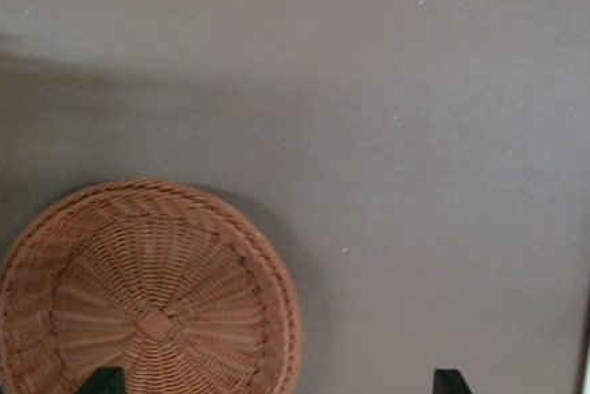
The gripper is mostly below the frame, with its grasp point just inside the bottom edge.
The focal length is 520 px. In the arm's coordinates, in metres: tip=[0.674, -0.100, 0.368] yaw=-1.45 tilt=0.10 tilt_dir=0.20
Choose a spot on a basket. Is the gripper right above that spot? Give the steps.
Basket: pixel (144, 277)
Going straight down, the gripper lands at: (311, 236)
Error right in the image ≈ -0.165 m
Error up in the image ≈ -0.037 m
Image right, in the arm's axes = (cos(yaw), sin(yaw)) = (cos(-1.45), sin(-1.45)) = (0.121, -0.993)
Image up, in the arm's axes = (-sin(yaw), cos(yaw)) = (0.993, 0.121)
Move = error right × image right + error up × image up = -0.165 × (0.121, -0.993) + (-0.037) × (0.993, 0.121) = (-0.057, 0.159) m
Goal = tip + move = (0.674, -0.100) + (-0.057, 0.159) = (0.617, 0.059) m
Distance to move = √((-0.057)² + 0.159²) = 0.169 m
Lined up (within 0.02 m)? 0.169 ≥ 0.02, so no
